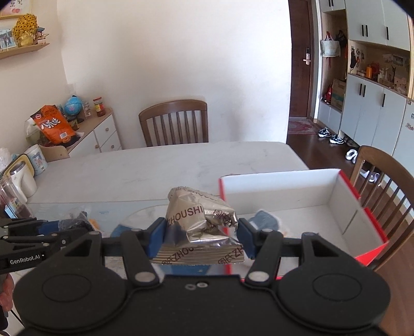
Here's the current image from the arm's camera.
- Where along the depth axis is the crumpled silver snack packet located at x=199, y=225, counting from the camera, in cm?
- approximately 12.8 cm
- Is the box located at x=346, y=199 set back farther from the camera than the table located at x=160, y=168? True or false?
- false
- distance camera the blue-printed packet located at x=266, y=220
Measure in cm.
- approximately 34.2 cm
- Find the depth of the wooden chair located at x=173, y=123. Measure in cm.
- approximately 126.6 cm
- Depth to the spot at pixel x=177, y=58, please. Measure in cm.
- approximately 104.4 cm
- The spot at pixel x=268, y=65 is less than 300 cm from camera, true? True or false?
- true
